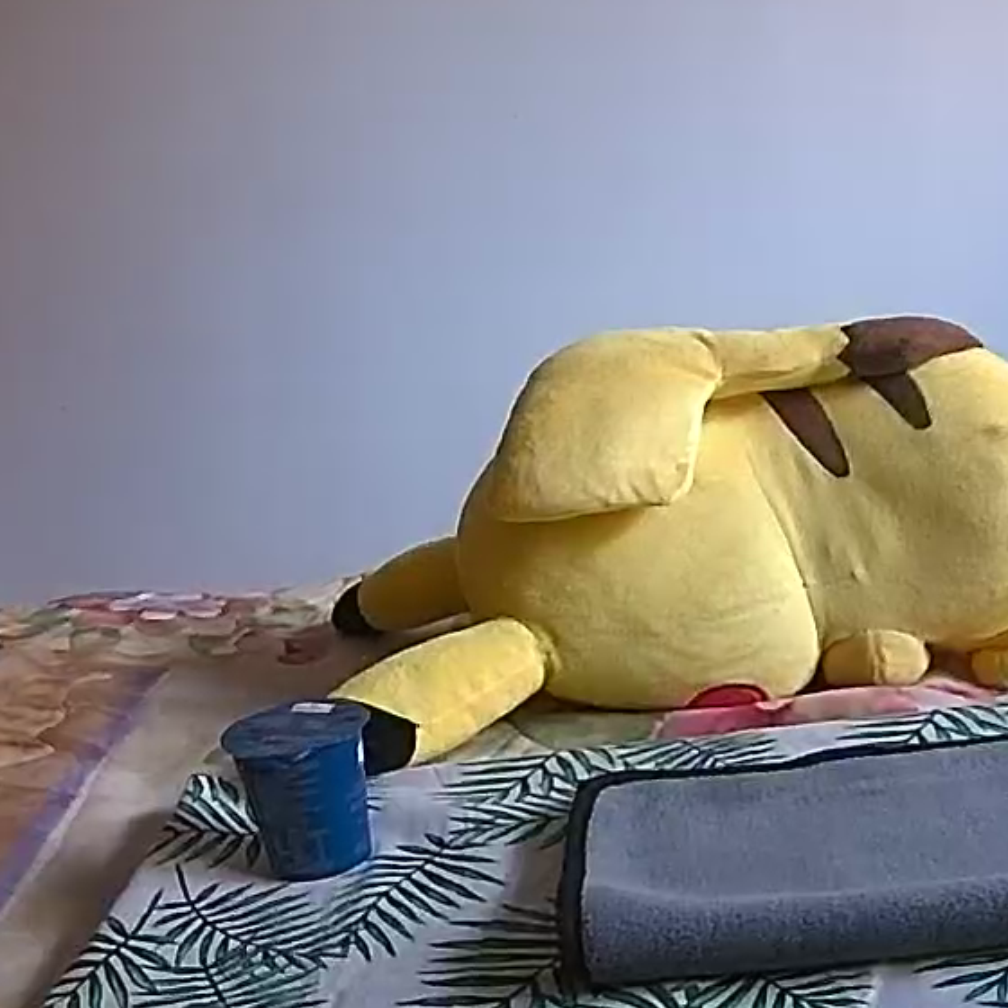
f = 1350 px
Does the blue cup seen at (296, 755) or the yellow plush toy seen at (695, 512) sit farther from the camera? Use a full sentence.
Of the blue cup seen at (296, 755) and the yellow plush toy seen at (695, 512), the one with the larger depth is the yellow plush toy.
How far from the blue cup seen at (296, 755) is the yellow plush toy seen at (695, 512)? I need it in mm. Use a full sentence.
The vector from the yellow plush toy seen at (695, 512) to the blue cup seen at (296, 755) has a length of 288mm.
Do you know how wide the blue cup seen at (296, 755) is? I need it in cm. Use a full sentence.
From the image, the width of the blue cup seen at (296, 755) is estimated at 5.5cm.
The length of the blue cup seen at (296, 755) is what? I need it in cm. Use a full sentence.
The overall length of the blue cup seen at (296, 755) works out to 7.9cm.
